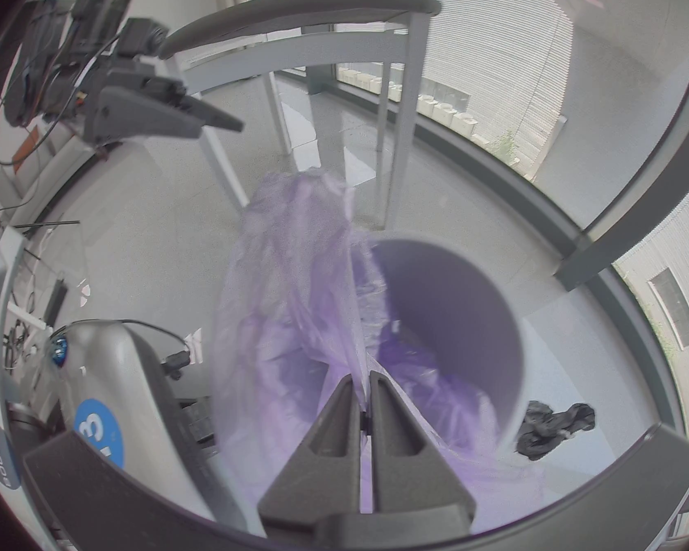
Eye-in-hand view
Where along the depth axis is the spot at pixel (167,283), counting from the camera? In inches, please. The camera is 18.9 inches from the spot at pixel (167,283).
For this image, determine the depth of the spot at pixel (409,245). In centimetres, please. I'd estimate 20.3 centimetres.
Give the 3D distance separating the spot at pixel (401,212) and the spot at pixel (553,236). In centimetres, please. Around 44.2 centimetres.
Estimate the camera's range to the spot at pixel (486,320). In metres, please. Estimated at 0.184 metres.
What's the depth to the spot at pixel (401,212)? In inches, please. 20.6 inches.
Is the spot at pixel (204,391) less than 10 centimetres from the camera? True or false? False.
